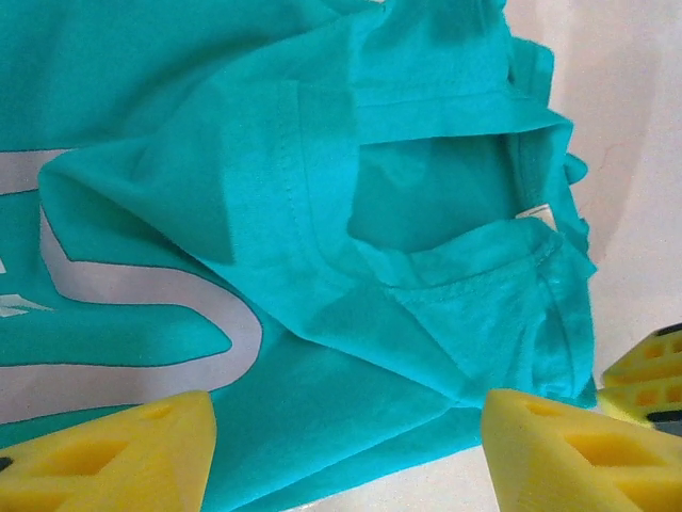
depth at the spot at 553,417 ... 7.6 cm
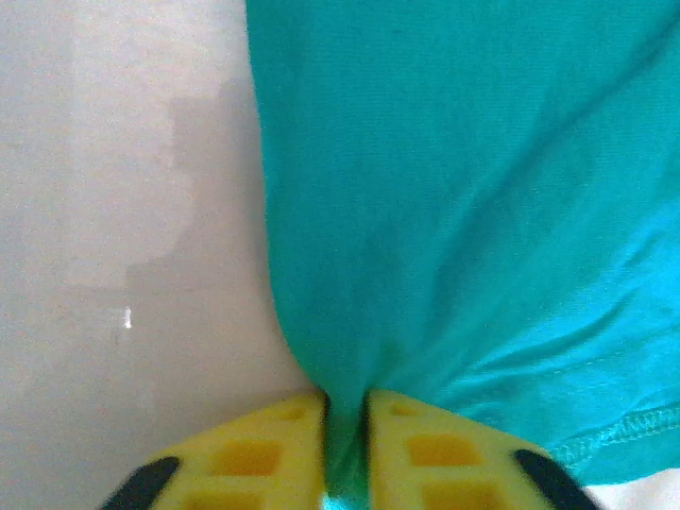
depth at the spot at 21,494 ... 8.0 cm
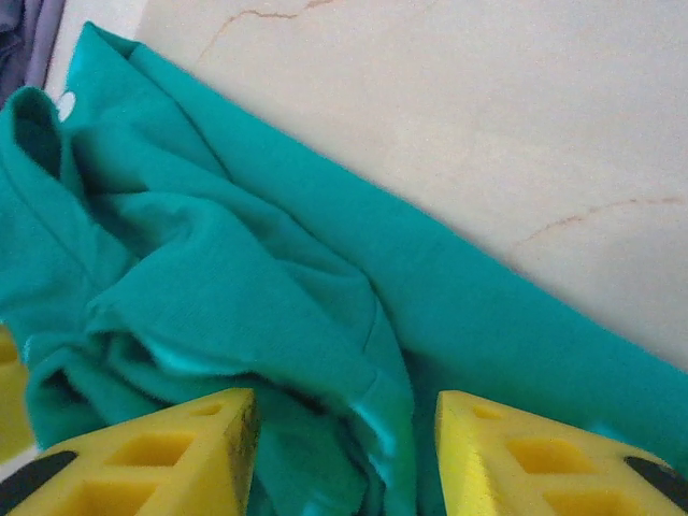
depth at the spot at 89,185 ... 15.7 cm
